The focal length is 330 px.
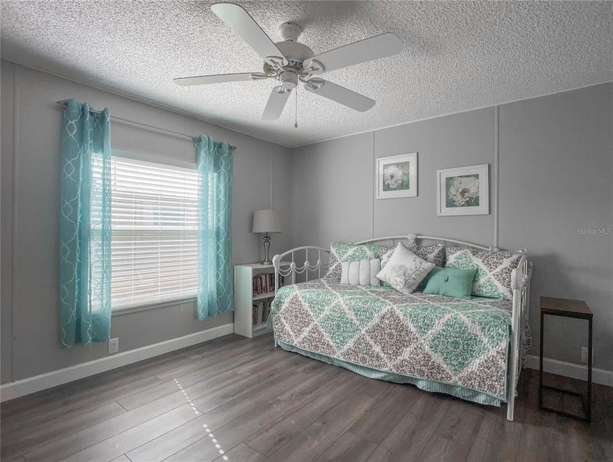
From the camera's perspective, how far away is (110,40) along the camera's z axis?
203 cm

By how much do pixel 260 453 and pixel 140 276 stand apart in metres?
1.95

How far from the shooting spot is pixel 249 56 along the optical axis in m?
2.23

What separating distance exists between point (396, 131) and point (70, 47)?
9.68 ft

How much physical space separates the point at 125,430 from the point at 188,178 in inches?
88.7

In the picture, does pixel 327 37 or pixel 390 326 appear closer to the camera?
pixel 327 37

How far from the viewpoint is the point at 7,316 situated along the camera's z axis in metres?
2.24

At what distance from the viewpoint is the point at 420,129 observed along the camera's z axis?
11.4 feet

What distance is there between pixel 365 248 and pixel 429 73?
1.81 m

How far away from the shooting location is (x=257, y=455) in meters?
1.70

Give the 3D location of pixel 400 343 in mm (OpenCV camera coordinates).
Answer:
(696, 833, 2439)

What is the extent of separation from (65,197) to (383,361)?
106 inches

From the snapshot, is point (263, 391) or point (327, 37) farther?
point (263, 391)

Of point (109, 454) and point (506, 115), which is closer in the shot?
point (109, 454)

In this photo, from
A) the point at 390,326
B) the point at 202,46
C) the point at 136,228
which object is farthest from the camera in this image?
the point at 136,228

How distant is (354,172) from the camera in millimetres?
3988

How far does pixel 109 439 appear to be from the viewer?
5.99 ft

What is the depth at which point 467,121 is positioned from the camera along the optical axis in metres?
3.20

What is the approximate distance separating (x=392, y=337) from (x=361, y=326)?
0.27m

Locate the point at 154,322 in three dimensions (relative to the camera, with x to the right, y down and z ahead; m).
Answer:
(-1.42, 0.85, 3.07)

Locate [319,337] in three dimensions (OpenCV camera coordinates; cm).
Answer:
(12, 94, 289)

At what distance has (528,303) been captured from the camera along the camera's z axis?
2764 mm

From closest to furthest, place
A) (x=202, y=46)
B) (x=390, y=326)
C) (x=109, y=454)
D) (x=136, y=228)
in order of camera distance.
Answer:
1. (x=109, y=454)
2. (x=202, y=46)
3. (x=390, y=326)
4. (x=136, y=228)
